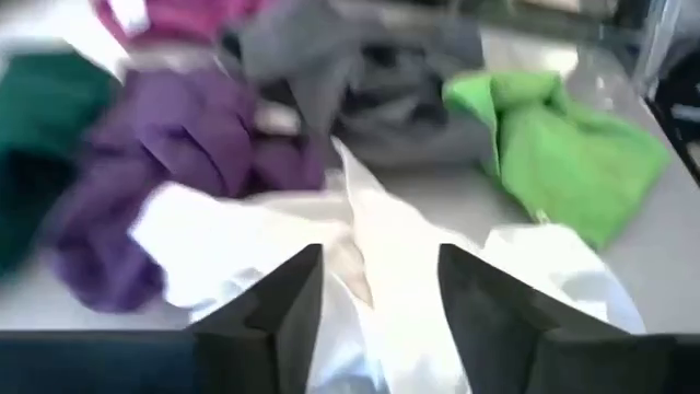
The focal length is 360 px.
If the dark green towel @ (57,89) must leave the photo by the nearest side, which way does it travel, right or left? left
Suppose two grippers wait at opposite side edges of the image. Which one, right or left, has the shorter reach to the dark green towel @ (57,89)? left
